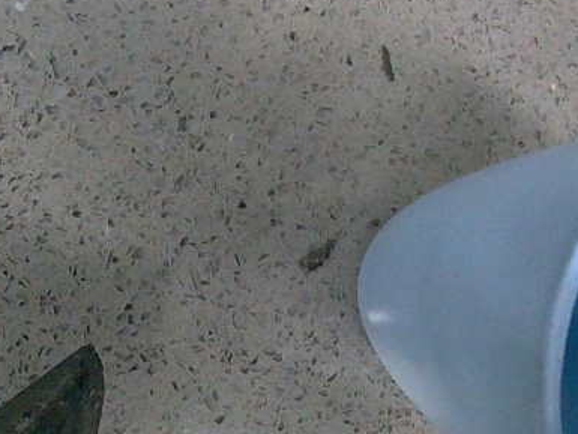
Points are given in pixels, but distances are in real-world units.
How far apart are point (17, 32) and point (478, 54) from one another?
0.137 m

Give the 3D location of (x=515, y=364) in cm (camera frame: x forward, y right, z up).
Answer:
(8.1, 3.1, -2.0)

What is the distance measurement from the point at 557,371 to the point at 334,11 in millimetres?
138

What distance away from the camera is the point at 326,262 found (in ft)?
0.573

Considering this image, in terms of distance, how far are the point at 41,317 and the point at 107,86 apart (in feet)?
0.206

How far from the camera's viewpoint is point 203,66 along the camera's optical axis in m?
0.170

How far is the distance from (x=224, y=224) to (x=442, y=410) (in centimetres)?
8.1

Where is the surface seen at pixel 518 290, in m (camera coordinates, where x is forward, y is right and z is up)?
(0.082, 0.032, -0.010)

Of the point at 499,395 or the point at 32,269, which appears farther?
the point at 32,269

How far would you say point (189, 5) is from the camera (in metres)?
0.171

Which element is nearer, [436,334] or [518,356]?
[518,356]

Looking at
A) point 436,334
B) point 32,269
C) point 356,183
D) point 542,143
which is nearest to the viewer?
point 436,334

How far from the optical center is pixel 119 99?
16.3 cm

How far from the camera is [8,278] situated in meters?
0.150

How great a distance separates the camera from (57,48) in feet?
0.524

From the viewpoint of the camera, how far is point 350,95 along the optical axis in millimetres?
183

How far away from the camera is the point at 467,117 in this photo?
194 millimetres

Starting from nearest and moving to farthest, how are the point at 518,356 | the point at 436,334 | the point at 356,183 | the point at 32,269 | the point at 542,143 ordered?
the point at 518,356
the point at 436,334
the point at 32,269
the point at 356,183
the point at 542,143

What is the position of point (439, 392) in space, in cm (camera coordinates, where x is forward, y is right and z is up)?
(10.9, 2.8, -3.3)

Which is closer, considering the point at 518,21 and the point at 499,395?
the point at 499,395

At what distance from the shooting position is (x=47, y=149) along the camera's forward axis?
0.156 metres

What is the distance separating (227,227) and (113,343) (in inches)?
1.71

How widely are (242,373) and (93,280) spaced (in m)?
0.047
